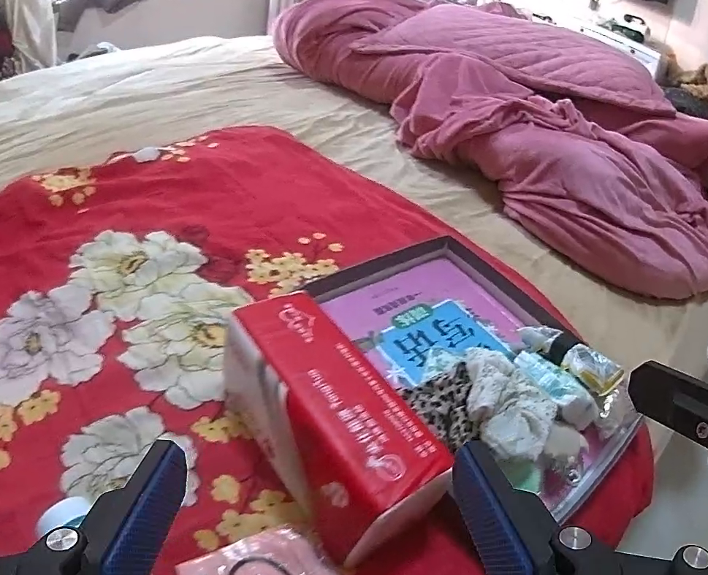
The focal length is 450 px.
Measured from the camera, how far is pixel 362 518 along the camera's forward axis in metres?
0.220

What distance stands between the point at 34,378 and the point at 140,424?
128mm

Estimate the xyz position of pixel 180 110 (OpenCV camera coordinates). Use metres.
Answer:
(-0.365, -0.390, 0.875)

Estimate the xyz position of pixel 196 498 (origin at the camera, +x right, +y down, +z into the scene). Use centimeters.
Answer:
(-10.9, 14.6, 27.6)

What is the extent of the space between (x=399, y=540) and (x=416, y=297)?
25.6 cm

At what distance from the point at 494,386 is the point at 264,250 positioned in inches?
12.47

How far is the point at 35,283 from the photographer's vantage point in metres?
0.417

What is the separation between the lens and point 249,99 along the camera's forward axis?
3.109 feet

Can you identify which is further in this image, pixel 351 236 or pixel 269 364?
pixel 351 236

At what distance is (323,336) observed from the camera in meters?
0.308

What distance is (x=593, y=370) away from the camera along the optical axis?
0.344 meters

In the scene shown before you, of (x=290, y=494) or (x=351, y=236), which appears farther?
(x=351, y=236)

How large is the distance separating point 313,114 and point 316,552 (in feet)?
2.759

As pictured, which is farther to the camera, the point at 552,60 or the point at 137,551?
the point at 552,60

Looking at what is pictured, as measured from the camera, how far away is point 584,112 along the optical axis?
74.7 cm

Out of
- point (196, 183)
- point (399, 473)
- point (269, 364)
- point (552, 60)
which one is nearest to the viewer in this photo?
point (399, 473)

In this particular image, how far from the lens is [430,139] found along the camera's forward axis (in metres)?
0.722

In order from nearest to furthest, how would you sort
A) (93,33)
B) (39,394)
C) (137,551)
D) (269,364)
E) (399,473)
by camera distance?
(137,551)
(399,473)
(269,364)
(39,394)
(93,33)

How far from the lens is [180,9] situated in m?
2.325

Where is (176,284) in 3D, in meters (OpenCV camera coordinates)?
(-0.186, -0.005, 0.449)

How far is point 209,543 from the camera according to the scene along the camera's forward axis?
25.4 centimetres

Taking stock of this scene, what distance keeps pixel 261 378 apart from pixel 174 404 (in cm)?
10.3

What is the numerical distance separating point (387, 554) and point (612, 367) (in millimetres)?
251
